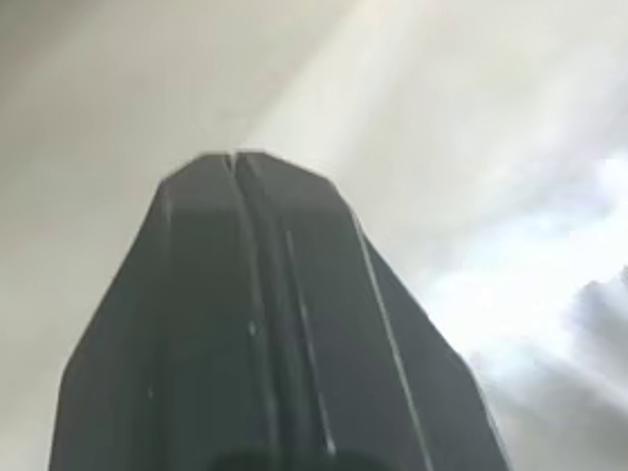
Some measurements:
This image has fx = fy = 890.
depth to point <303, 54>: 6.0 inches
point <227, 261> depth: 2.8 inches
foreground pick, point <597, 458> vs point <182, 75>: Point <597, 458>
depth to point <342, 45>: 6.0 inches
